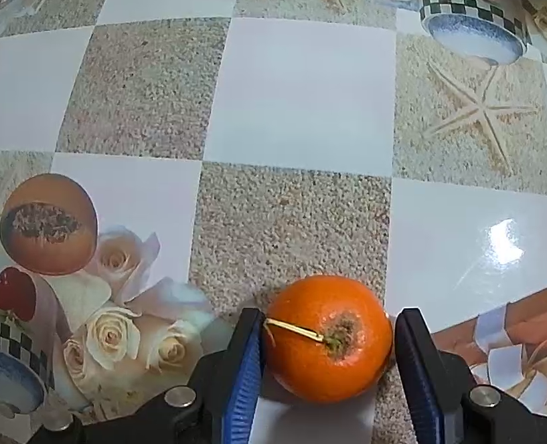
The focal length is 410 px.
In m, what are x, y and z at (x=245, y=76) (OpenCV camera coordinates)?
(-0.012, -0.055, 0.149)

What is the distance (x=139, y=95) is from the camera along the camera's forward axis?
0.501 feet

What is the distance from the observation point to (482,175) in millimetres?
134

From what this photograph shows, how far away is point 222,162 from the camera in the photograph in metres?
0.144

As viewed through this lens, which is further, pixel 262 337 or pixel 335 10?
pixel 335 10

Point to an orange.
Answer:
(329, 339)

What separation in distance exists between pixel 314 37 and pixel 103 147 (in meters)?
0.093

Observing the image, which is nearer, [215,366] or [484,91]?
[215,366]

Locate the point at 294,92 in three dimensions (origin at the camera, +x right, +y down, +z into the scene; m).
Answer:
(0.007, -0.048, 0.146)

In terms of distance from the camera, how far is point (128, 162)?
0.486 ft

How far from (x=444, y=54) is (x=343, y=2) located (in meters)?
0.048

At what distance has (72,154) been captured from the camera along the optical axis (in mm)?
152

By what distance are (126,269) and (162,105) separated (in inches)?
2.46

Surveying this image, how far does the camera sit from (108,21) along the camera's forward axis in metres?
0.162

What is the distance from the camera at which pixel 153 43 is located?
0.157 metres

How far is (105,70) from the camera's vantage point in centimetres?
15.7

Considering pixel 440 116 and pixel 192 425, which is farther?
pixel 440 116

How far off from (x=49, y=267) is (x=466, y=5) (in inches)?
8.12
